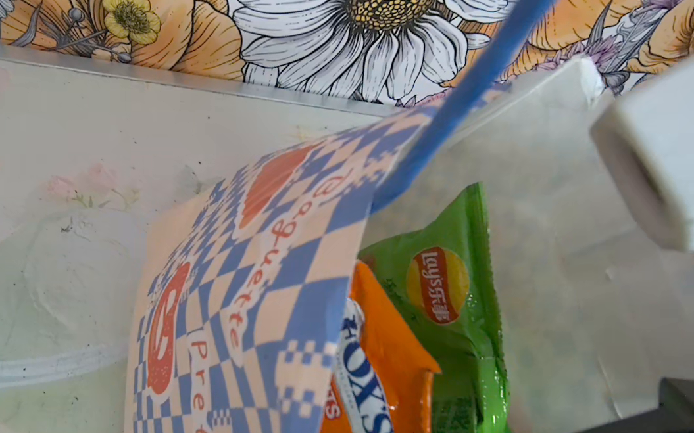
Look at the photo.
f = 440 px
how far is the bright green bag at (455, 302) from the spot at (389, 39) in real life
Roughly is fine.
43 centimetres.

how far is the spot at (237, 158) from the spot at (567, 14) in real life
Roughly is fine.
45 centimetres.

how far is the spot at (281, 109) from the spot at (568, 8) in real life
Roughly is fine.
38 centimetres.

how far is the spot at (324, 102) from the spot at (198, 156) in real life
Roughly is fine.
21 centimetres.

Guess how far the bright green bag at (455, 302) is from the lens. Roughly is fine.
23 centimetres.

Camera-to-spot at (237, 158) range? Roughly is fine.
48 centimetres.

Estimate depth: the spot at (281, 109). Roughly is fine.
55 centimetres.

